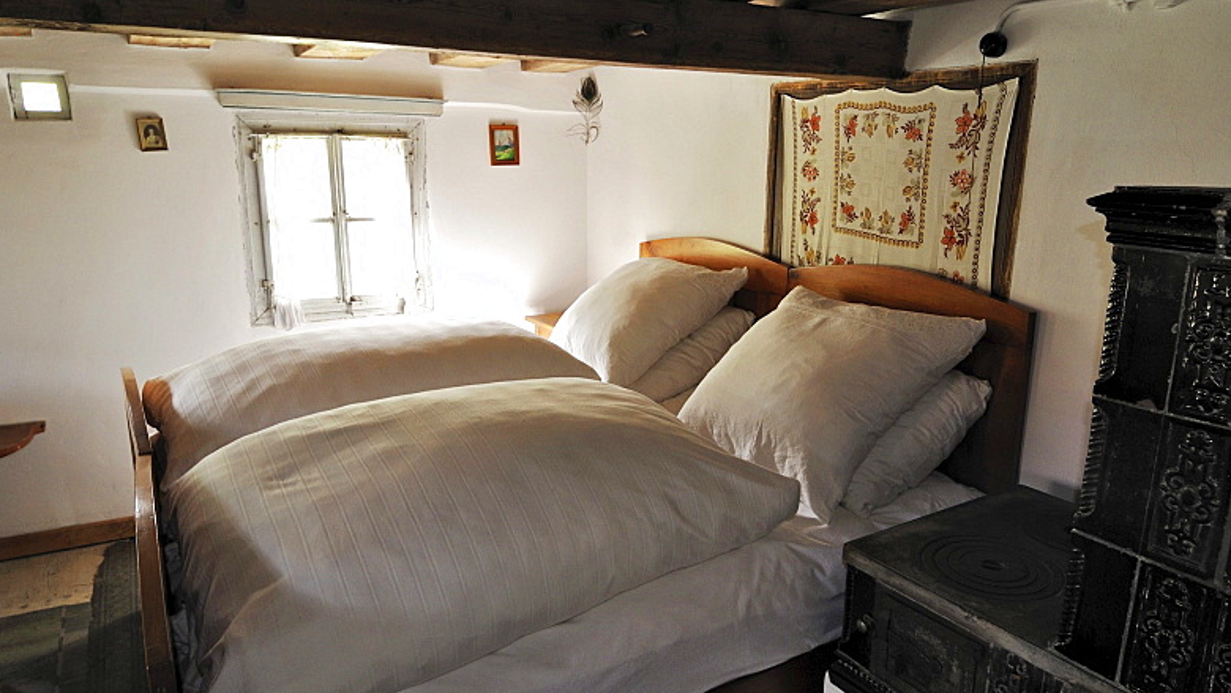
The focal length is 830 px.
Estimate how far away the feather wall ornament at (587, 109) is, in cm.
392.8
